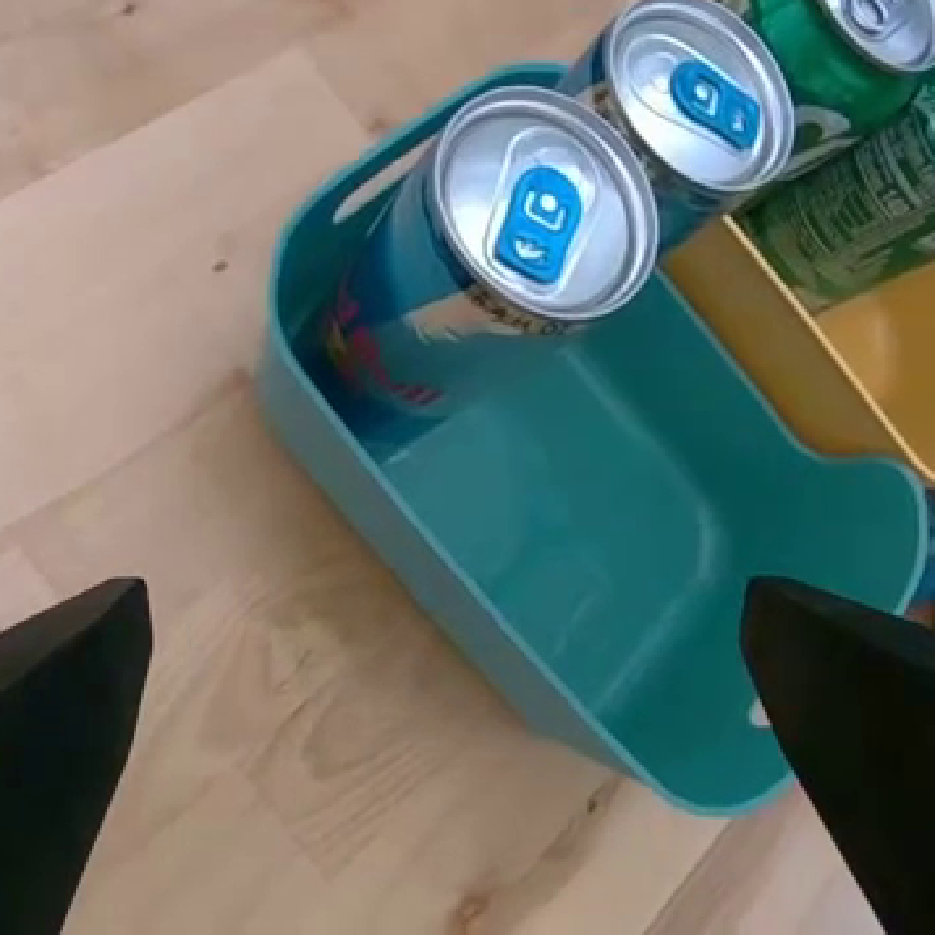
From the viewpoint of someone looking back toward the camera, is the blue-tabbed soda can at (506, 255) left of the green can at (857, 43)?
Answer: no
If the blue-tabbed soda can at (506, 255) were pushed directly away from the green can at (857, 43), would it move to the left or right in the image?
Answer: left
